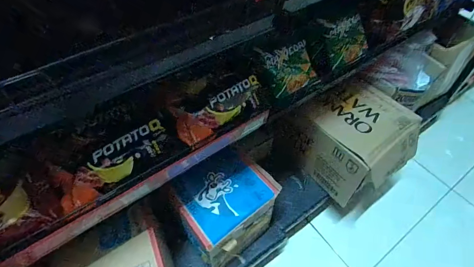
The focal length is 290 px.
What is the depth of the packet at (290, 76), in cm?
64.3
